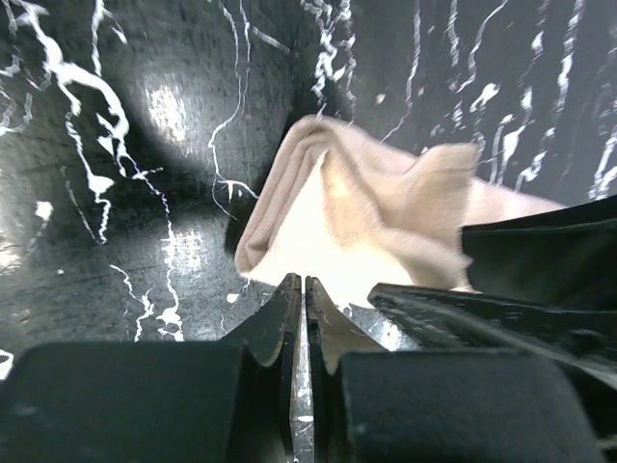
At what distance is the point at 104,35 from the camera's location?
0.411ft

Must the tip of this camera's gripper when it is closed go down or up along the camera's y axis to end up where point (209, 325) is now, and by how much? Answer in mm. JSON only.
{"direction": "down", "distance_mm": 27}

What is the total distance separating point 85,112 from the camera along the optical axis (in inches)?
5.16

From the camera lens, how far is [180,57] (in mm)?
139

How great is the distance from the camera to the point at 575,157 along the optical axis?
1.002 ft

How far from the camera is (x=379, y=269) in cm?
18.4

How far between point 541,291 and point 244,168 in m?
0.137

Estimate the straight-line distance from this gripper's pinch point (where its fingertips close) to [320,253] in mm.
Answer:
42

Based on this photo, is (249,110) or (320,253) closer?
(249,110)

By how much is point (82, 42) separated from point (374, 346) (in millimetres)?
132

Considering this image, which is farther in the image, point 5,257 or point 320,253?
point 320,253

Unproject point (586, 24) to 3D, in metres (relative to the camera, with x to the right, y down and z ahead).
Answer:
(0.183, -0.139, 0.247)

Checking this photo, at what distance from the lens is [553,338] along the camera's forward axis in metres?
0.106

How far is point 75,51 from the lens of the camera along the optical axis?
0.404 feet

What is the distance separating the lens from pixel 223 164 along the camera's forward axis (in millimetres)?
163

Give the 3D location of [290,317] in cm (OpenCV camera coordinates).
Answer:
(-0.5, 2.2, 10.1)

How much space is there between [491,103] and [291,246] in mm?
156

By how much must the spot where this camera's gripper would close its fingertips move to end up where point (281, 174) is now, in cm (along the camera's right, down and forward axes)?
(-1.1, -4.8, 2.8)

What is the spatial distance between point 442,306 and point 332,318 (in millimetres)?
56

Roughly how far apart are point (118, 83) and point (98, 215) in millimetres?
50

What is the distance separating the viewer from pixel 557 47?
0.242 m

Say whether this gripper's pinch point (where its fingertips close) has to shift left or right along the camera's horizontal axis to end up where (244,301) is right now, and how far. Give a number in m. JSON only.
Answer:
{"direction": "left", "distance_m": 0.032}

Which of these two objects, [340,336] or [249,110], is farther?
[249,110]

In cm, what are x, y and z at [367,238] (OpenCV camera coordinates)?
(2.8, 0.2, 18.2)

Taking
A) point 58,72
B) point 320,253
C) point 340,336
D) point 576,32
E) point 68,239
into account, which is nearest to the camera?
point 340,336

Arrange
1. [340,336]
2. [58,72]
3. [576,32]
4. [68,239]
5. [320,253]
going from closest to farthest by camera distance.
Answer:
1. [340,336]
2. [58,72]
3. [68,239]
4. [320,253]
5. [576,32]

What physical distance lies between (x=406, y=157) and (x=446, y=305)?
97 mm
